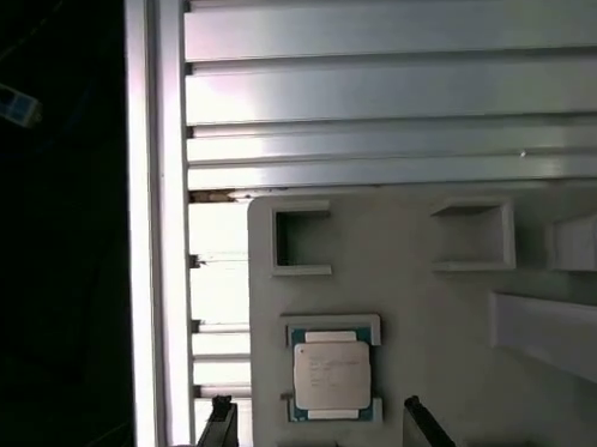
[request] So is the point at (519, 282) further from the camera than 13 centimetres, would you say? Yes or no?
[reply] Yes.
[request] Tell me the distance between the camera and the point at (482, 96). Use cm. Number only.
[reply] 29.4
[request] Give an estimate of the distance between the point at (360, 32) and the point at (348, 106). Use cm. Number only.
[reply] 4.6
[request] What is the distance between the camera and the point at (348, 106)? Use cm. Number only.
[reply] 29.6
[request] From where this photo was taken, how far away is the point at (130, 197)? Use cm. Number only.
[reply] 29.3
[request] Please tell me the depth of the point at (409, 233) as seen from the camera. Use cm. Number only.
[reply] 28.1
